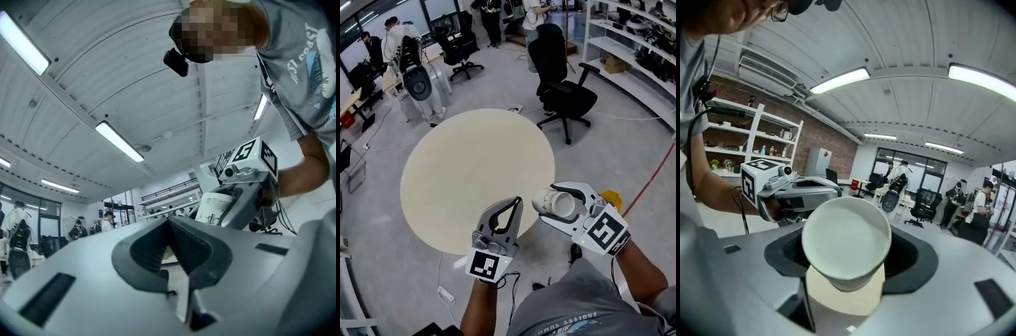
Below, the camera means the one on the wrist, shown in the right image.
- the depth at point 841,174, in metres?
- approx. 5.223 metres
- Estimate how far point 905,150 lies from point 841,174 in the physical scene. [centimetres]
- approx. 353.2 centimetres
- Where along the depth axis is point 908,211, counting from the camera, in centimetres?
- approx. 364.2 centimetres
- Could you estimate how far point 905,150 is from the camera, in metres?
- approx. 4.468 metres
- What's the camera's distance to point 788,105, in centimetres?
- approx. 239.4 centimetres
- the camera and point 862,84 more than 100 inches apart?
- no
